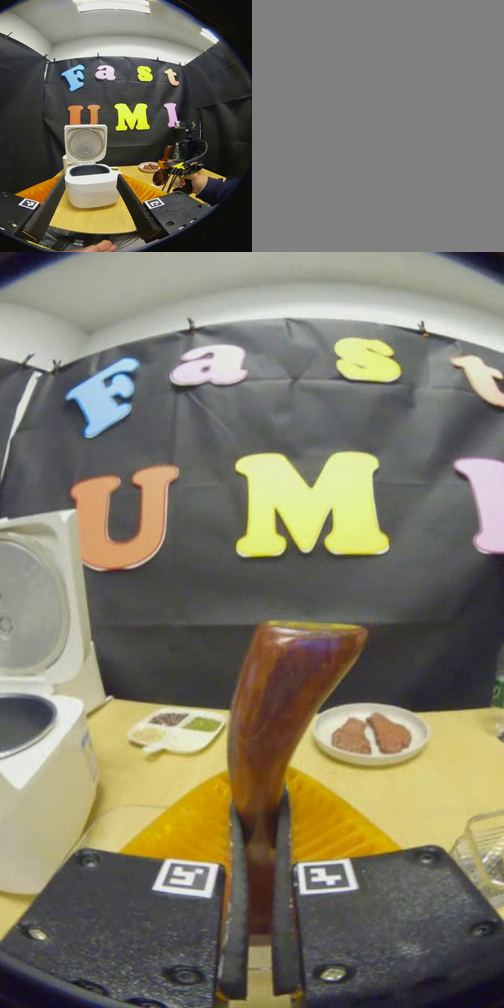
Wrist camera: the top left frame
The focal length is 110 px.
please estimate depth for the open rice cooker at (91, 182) 30.1 centimeters
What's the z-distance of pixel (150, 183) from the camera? 60.2 centimeters
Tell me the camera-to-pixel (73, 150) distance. 52.2 centimeters
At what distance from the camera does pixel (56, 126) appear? 89.0 centimeters
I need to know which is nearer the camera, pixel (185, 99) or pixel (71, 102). pixel (71, 102)
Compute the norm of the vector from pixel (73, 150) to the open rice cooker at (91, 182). 28.5 centimeters
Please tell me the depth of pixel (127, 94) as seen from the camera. 111.7 centimeters
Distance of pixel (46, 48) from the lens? 107.2 centimeters
